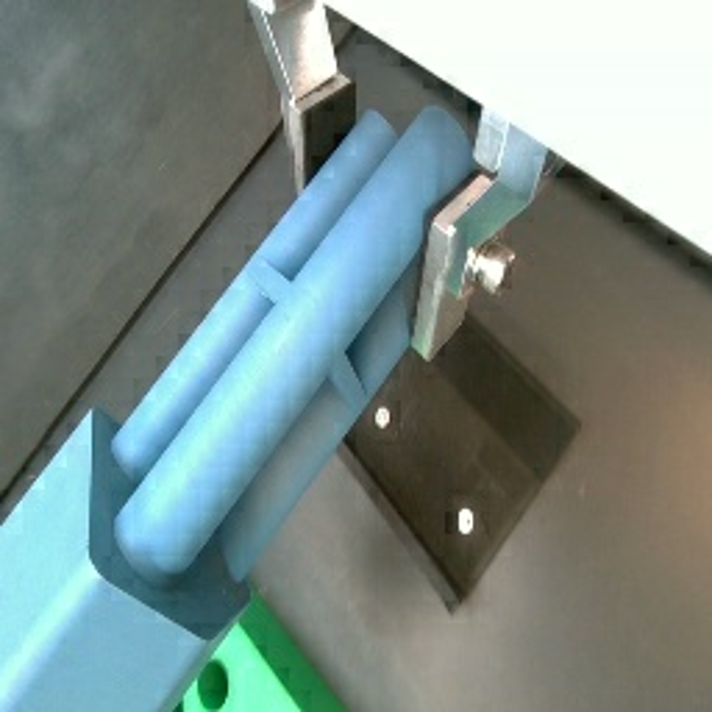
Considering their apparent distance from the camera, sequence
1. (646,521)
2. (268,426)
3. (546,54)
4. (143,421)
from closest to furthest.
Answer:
(546,54) → (268,426) → (143,421) → (646,521)

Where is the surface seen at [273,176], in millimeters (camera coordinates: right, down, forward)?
(-69, -128, 406)

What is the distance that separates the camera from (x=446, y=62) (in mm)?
80

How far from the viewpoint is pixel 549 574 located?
262 mm

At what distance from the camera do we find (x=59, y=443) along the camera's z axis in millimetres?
404

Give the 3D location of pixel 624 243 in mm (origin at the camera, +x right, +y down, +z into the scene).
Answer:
(191, -60, 298)

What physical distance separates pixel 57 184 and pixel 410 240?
374 millimetres

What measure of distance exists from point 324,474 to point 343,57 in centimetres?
29.9

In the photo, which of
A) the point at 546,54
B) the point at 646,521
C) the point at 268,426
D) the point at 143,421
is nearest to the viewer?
the point at 546,54

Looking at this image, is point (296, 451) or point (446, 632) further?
point (446, 632)

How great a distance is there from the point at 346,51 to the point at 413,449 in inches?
11.76

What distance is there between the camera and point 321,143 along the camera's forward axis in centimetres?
14.7

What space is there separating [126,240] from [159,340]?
74 millimetres

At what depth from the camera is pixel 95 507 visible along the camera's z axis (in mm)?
109

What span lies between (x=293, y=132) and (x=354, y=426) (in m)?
0.195

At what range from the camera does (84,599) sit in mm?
94

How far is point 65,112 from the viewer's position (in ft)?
1.174

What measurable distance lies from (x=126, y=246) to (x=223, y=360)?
321 mm

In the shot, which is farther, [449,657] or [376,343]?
[449,657]

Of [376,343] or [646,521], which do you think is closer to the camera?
[376,343]

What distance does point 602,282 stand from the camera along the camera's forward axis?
0.972ft

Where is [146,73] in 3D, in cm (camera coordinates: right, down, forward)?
(-17.3, -18.3, 36.9)

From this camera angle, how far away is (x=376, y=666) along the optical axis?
27.8 centimetres
